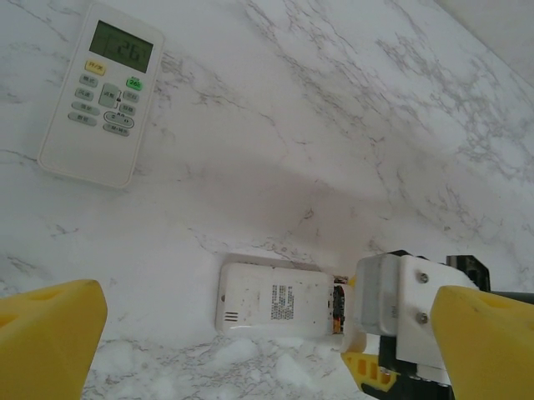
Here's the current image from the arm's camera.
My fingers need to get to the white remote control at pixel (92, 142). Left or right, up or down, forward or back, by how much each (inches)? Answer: I can touch the white remote control at pixel (92, 142) with my fingertips by moving 4.6 inches left, 0.0 inches up and 5.1 inches forward.
